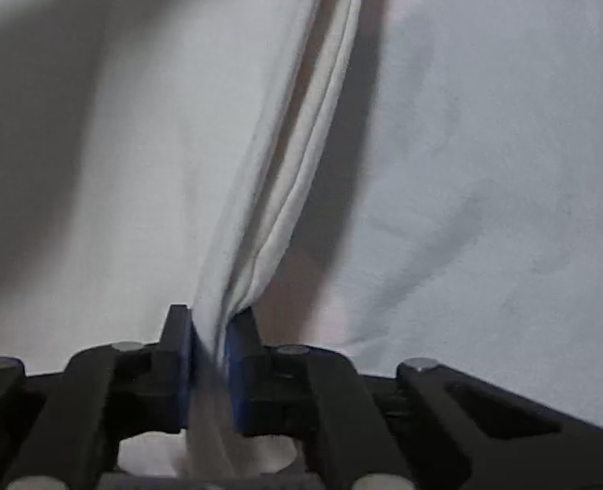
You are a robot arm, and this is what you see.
How far apart, point to point, are the spot at pixel [492, 407] and the spot at pixel [164, 215] in centimetres? Digits only. 18
How far apart, point to point, are the spot at pixel [482, 152] and the spot at pixel [168, 149] in centimetres? Digits only. 13
How far apart, point to point, are the spot at pixel [51, 137] and the spot at pixel [397, 325] in centimetres? Digits only. 18
